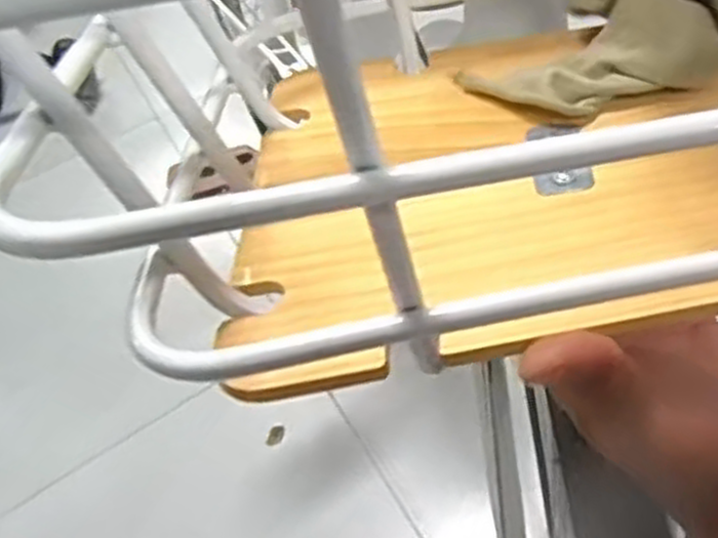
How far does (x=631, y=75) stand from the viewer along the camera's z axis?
12.89 inches

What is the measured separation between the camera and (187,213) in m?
0.191

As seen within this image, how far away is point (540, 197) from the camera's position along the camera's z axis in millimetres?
301

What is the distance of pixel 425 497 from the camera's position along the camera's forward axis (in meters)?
0.954

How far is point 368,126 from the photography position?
0.586 feet

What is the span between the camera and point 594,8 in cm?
36.2

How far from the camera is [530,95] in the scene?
334 millimetres

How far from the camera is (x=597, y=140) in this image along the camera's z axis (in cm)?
17.5
